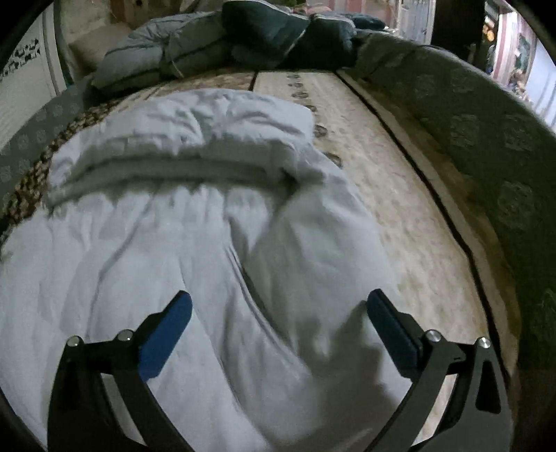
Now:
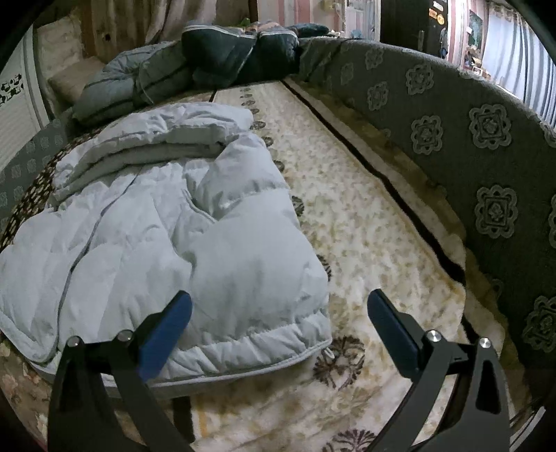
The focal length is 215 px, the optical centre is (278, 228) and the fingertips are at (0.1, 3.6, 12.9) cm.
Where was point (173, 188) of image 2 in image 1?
[211, 243]
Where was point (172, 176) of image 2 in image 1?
[207, 216]
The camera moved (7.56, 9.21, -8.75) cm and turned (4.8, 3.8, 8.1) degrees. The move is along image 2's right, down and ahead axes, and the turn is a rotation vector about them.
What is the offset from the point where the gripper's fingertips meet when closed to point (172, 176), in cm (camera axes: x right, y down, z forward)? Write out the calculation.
In image 1: (207, 216)
Lens distortion: too large to triangulate
Depth ~ 27.6 cm
Right of the camera ~ -15.3 cm
Down from the camera ~ -7.5 cm
Offset = (right, down, depth) - fingertips = (-15.3, -7.5, 27.6) - (0.1, 3.6, 12.9) = (-15.4, -11.1, 14.7) cm
Between the fingers? no
